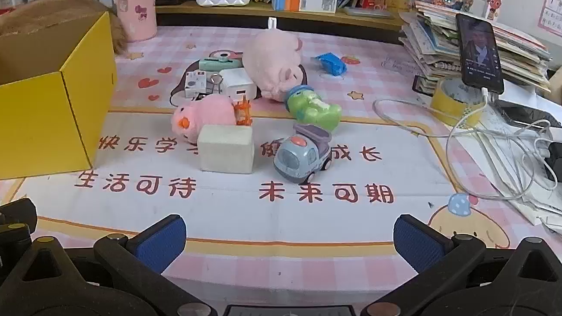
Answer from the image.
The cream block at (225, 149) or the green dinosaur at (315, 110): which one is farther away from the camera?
The green dinosaur, it's more distant.
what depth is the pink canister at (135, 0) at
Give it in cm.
Estimated at 55.2 centimeters.
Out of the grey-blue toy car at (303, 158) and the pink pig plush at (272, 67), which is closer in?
Going with the grey-blue toy car.
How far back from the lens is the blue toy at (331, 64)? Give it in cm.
I'd estimate 52.3 centimeters.
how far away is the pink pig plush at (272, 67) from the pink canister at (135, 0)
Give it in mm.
Close to 369 millimeters.
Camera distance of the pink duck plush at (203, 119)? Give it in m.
About 0.331 meters.
